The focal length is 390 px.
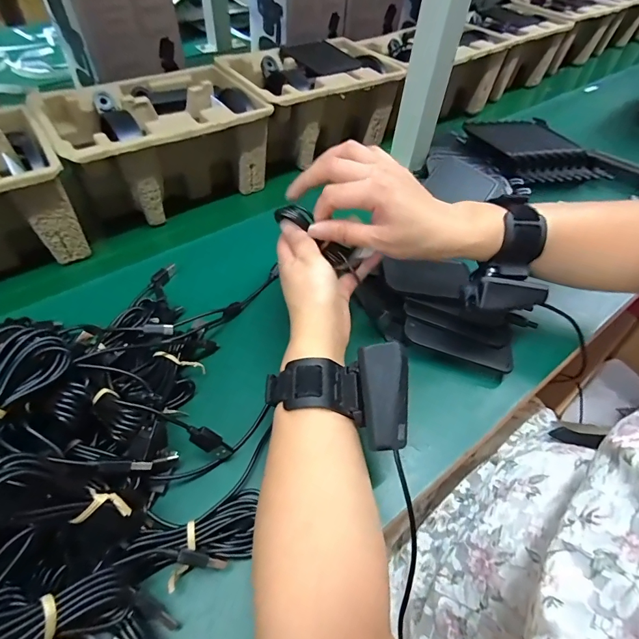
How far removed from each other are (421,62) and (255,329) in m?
0.418

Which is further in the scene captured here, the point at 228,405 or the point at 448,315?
the point at 448,315

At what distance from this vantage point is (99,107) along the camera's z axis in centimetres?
43.1

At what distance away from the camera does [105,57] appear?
1.815 ft

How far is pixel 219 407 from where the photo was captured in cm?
32.2

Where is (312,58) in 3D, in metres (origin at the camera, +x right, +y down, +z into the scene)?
(-0.009, -0.355, 0.525)

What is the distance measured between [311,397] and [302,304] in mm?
71

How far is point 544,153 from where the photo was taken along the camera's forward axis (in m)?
0.510

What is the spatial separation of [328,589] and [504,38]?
80.3 centimetres

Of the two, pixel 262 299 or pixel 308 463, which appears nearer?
pixel 308 463

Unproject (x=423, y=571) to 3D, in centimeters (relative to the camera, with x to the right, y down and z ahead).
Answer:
(9.4, 22.8, 34.9)

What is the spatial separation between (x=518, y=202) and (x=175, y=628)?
0.377 meters

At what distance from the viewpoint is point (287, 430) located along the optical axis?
24.5 centimetres

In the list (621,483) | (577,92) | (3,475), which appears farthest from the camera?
(577,92)

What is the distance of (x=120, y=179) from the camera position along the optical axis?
0.401m

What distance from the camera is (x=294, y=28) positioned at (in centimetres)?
68.0

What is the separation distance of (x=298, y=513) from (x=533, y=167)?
20.97 inches

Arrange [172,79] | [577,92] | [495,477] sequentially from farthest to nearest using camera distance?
[577,92] > [172,79] > [495,477]

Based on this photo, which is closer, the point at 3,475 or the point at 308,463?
the point at 3,475

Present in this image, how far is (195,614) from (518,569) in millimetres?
222

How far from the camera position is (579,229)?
307 millimetres

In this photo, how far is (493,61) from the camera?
60.6 centimetres

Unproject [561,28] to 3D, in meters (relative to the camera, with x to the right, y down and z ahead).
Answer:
(0.436, -0.525, 0.696)
